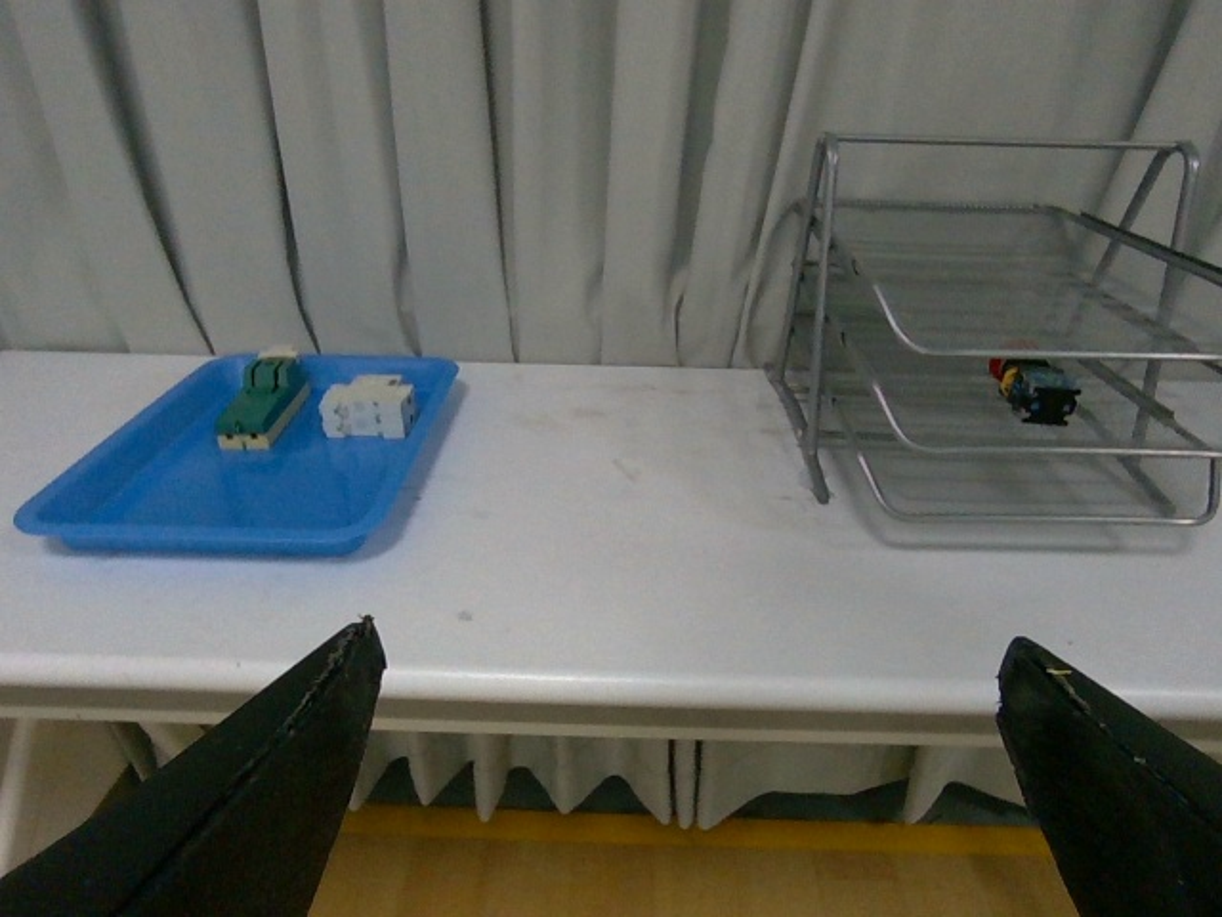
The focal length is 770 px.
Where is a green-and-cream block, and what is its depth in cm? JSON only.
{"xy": [258, 402], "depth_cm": 69.1}
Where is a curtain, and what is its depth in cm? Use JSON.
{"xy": [478, 170], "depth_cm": 71.9}
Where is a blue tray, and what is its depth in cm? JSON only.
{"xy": [174, 503], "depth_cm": 60.6}
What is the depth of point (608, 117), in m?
0.703
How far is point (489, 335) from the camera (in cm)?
82.7
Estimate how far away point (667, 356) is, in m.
0.831
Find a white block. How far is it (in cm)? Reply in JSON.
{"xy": [367, 405], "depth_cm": 67.8}
